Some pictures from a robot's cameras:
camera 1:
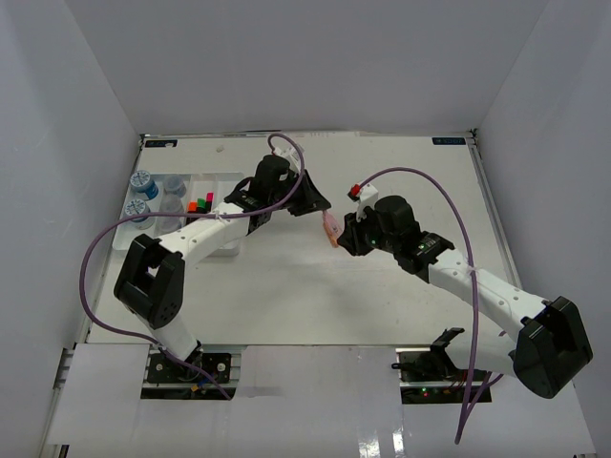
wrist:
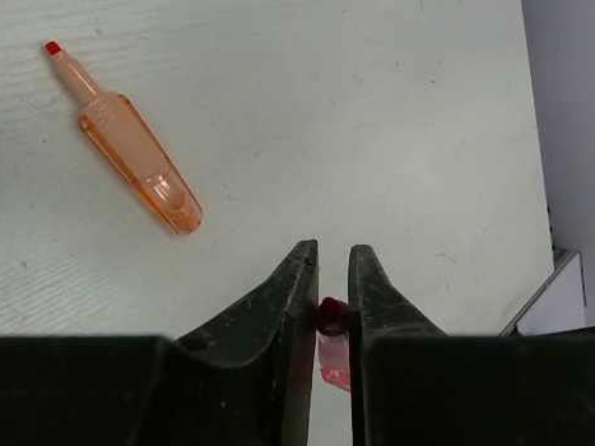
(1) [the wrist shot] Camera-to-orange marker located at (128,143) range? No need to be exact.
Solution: 25 cm
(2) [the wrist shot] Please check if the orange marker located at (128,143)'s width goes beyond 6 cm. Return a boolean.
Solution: false
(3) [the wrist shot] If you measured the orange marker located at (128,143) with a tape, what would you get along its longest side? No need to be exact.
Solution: 12 cm
